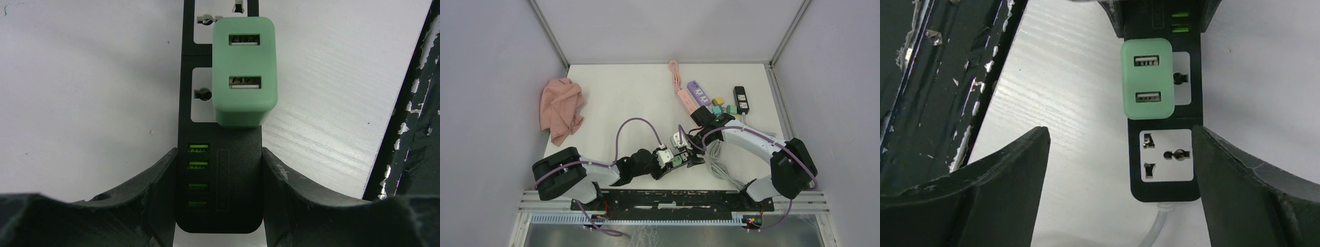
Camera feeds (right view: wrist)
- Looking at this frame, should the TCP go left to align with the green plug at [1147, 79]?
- no
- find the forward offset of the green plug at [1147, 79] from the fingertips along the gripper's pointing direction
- About 0.022 meters.
